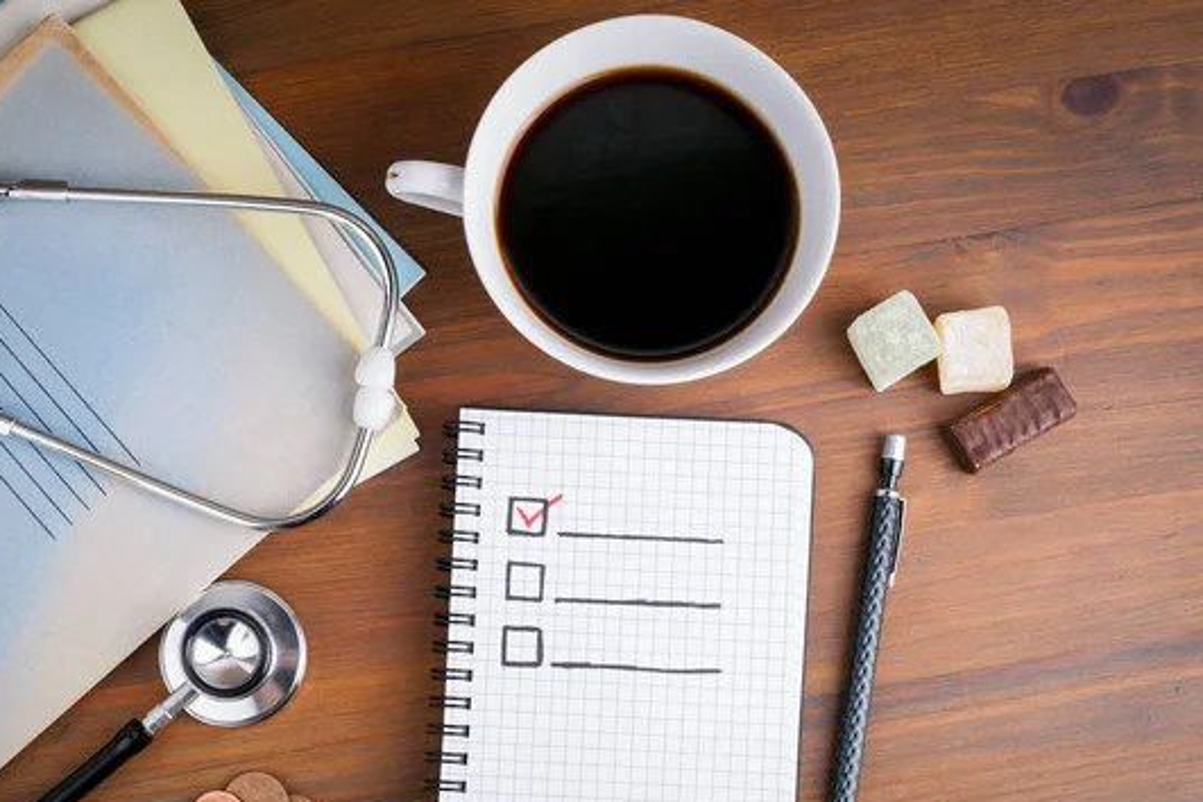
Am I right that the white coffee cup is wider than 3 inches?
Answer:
Yes.
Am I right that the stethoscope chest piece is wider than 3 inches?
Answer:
No.
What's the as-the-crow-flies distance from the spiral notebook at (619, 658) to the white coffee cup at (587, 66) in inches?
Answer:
Around 6.8 inches.
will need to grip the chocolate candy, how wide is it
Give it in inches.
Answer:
Around 0.6 inches.
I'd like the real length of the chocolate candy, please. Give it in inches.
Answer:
Around 1.5 inches.
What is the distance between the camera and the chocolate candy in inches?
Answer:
Around 21.9 inches.
